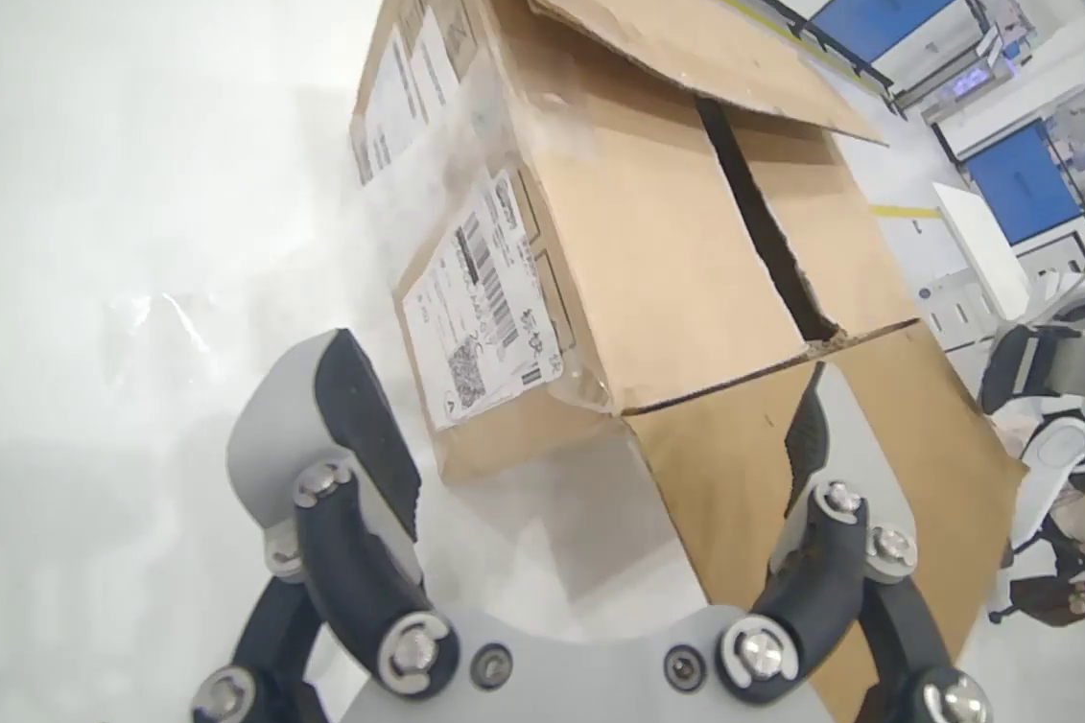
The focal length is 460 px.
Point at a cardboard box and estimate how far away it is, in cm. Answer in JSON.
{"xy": [629, 226], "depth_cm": 16.0}
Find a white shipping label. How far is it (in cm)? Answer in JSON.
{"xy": [481, 328], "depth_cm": 18.5}
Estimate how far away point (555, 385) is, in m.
0.150
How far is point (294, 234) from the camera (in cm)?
25.2
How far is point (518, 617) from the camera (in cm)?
24.8
